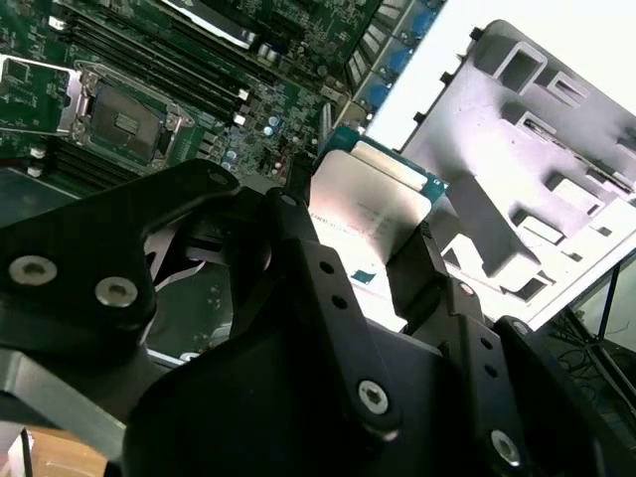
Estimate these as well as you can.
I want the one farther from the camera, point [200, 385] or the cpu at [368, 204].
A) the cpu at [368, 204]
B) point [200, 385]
A
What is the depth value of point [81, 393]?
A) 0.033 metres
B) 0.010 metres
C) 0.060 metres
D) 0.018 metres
C
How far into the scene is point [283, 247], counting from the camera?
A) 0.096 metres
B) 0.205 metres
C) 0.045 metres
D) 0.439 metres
A
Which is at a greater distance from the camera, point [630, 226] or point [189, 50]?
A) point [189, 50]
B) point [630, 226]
B
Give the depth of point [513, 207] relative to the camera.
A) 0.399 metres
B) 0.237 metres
A
